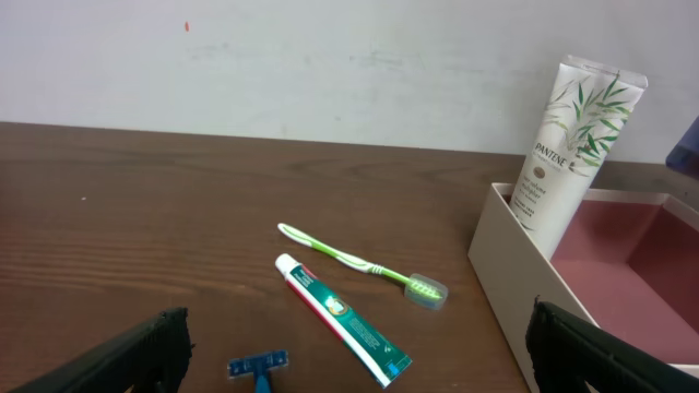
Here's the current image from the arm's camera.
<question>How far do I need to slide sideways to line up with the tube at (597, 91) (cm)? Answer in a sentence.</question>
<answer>Measured sideways from the fingers, the position of the tube at (597, 91) is 17.1 centimetres right.</answer>
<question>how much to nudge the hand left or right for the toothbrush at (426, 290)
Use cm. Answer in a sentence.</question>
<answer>The lateral shift required before the jaws line up with the toothbrush at (426, 290) is 6.8 centimetres right.</answer>
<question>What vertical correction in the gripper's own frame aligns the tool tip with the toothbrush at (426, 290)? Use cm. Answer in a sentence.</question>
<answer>The up/down offset of the toothbrush at (426, 290) from the tool axis, in the end effector's frame, is 14.3 centimetres down.</answer>
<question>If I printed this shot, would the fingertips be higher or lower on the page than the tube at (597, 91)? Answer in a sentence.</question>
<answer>The fingertips are lower in the shot.</answer>
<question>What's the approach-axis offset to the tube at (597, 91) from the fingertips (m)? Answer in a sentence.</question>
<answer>Ignoring sideways offset, the tube at (597, 91) is ahead of the fingertips along the gripper's pointing direction by 0.180 metres.</answer>
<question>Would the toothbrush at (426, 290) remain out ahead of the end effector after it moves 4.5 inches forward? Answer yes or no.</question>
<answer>yes</answer>
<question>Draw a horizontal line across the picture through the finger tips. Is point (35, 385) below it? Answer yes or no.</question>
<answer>Yes.</answer>
